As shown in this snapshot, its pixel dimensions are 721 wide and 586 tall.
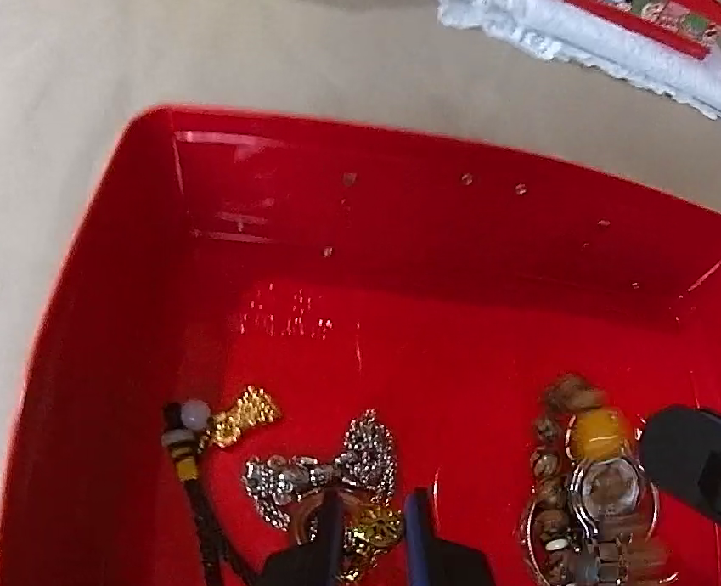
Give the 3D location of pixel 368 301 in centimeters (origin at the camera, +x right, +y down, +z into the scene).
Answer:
(0.3, 0.3, 20.4)

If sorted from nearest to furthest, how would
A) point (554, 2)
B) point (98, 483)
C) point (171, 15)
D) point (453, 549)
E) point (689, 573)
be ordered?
1. point (453, 549)
2. point (98, 483)
3. point (689, 573)
4. point (171, 15)
5. point (554, 2)

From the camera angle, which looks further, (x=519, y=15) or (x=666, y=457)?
(x=519, y=15)

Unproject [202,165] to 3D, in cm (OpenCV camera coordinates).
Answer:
(-5.5, -4.6, 17.3)

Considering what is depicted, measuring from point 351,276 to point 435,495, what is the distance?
9.1cm

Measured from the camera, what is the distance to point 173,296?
7.36 inches

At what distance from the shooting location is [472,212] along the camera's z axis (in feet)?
0.633

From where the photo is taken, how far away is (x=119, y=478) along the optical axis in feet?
0.464

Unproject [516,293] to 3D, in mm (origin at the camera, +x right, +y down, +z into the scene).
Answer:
(67, -1, 218)

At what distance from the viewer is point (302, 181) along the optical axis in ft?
0.597

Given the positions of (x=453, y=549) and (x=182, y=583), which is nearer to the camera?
(x=453, y=549)

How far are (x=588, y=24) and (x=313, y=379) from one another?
1.129ft

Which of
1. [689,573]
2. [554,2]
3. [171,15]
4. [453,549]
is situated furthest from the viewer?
[554,2]

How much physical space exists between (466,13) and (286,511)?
36.6 cm

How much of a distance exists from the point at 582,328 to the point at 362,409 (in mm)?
109

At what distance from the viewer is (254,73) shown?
27.3 cm

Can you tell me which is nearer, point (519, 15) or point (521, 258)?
point (521, 258)

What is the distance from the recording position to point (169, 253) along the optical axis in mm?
185

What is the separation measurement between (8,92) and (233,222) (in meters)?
0.195

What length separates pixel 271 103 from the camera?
26.0 centimetres

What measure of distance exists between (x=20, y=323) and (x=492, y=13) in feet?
1.223

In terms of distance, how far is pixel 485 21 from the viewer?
13.91 inches

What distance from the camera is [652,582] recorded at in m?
0.150
